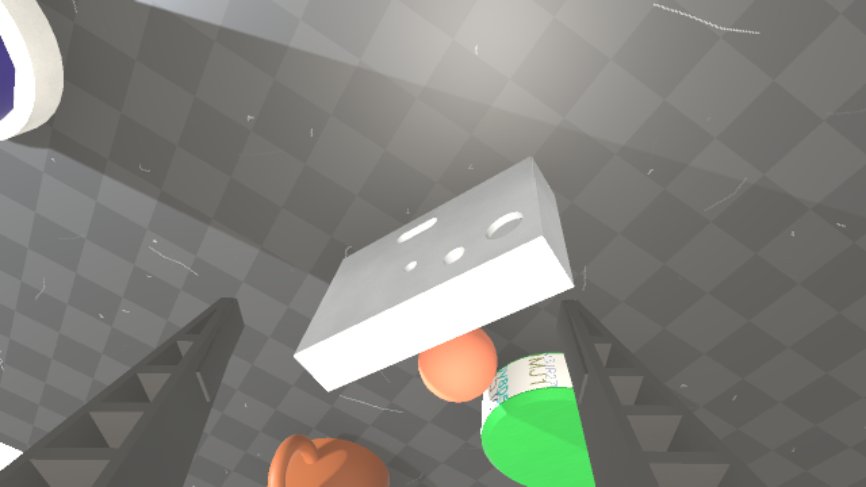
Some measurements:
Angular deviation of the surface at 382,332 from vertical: 90 degrees
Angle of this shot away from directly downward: 31 degrees
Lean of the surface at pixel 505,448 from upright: 90 degrees
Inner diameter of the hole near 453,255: 1.0 centimetres
